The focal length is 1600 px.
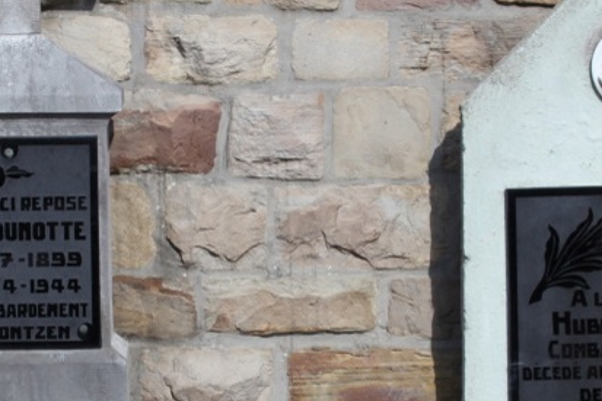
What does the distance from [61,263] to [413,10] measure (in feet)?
4.51

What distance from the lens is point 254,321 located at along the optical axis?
5.16 m

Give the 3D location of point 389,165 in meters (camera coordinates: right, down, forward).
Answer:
(0.29, -0.11, 5.15)

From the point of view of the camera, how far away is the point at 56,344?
4.88 m

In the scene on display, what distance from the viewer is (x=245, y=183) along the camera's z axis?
16.9 feet

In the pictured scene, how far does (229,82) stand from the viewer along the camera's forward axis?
5.15 metres

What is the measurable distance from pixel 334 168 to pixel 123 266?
0.75m

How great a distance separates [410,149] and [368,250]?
0.35m

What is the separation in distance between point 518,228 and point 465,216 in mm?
163

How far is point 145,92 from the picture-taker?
5146 mm

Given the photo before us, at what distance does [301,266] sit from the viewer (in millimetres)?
5160

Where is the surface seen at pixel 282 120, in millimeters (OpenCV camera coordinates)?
(-61, -256, 5142)

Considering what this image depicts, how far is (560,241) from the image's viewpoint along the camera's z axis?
486 centimetres

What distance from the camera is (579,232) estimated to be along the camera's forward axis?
191 inches

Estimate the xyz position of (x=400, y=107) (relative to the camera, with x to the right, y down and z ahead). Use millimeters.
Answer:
(318, -298, 5146)

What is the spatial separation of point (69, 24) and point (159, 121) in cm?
43

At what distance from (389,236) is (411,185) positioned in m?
0.18

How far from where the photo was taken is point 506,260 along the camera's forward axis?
4862 millimetres
